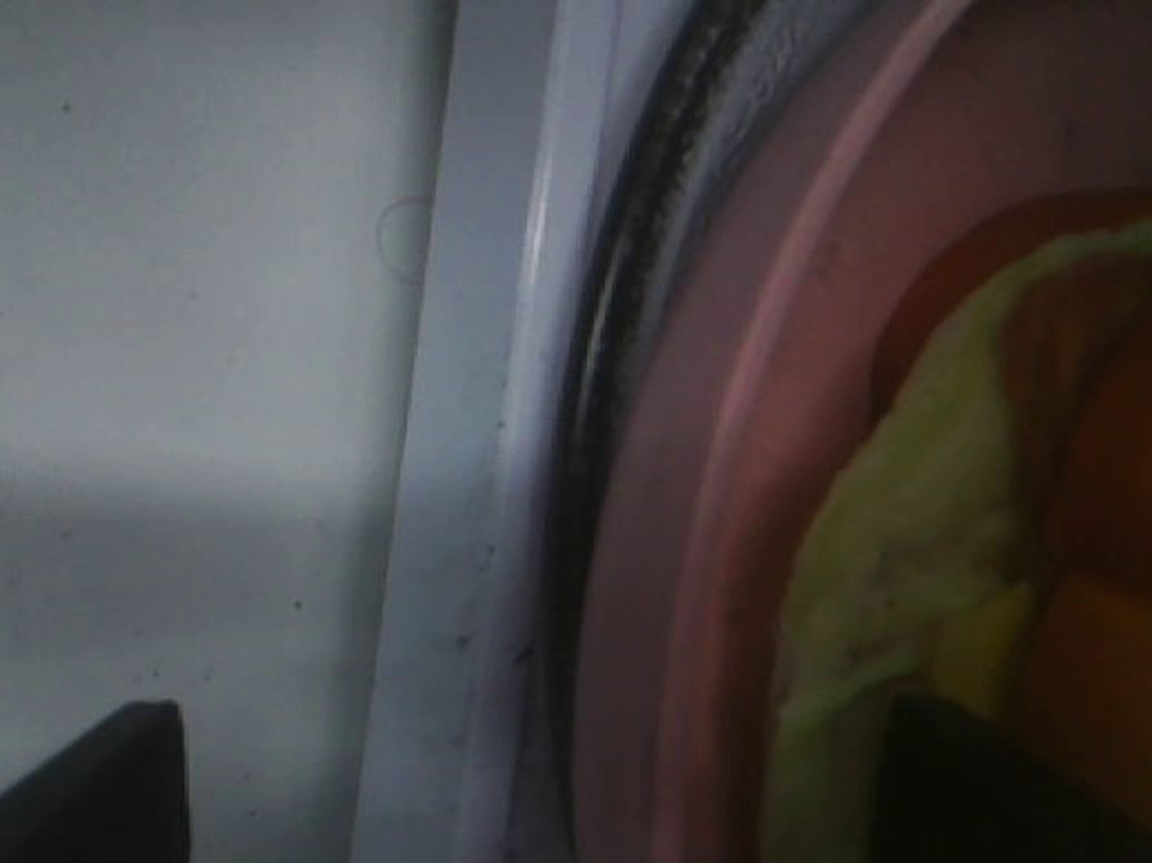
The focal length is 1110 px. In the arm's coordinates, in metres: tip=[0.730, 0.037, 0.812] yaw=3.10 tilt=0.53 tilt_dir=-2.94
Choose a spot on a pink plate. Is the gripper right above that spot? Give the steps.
Pink plate: at (957, 110)
Spot straight below the gripper: (495, 745)
Gap right in the image ~ 0.052 m
Gap up in the image ~ 0.071 m
Image right, in the arm's axes = (cos(yaw), sin(yaw)) = (cos(3.10), sin(3.10)) = (-0.999, 0.042)
Image up, in the arm's axes = (-sin(yaw), cos(yaw)) = (-0.042, -0.999)
Move = gap right * image right + gap up * image up = 0.052 * (-0.999, 0.042) + 0.071 * (-0.042, -0.999) = (-0.055, -0.069) m
Target = tip + move = (0.730, 0.037) + (-0.055, -0.069) = (0.675, -0.032) m
Distance to move = sqrt((-0.055)**2 + (-0.069)**2) = 0.088 m
Lined up (within 0.02 m)? 0.088 >= 0.02, so no
